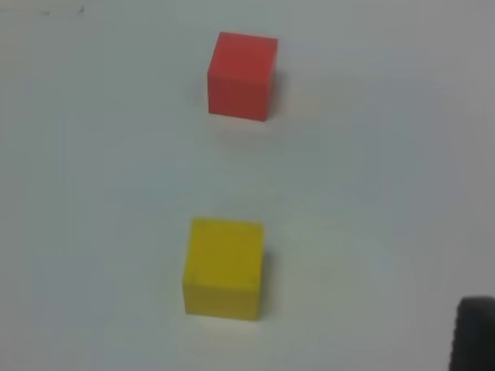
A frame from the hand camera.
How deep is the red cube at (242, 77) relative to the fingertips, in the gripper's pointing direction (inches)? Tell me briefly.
Estimated 12 in.
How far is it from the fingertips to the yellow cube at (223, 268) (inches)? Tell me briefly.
approx 9 in
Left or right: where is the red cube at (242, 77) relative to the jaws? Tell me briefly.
right
